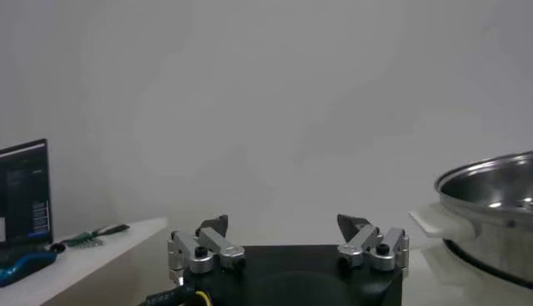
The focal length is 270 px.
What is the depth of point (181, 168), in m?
0.738
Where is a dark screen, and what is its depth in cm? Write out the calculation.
Position in the image: (23, 195)
Edges: (21, 143), (28, 243)
Size in pixels = sqrt((28 - 21)^2 + (243 - 143)^2) = 100 px
True size: about 23.8 cm
Distance from the camera = focal length * true size / size in pixels = 270 * 23.8 / 100 = 64.3 cm
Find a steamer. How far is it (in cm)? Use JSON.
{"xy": [490, 212], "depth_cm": 26.0}
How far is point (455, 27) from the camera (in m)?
0.597
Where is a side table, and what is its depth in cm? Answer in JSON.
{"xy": [80, 259], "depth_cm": 46.6}
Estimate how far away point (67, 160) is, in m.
0.797
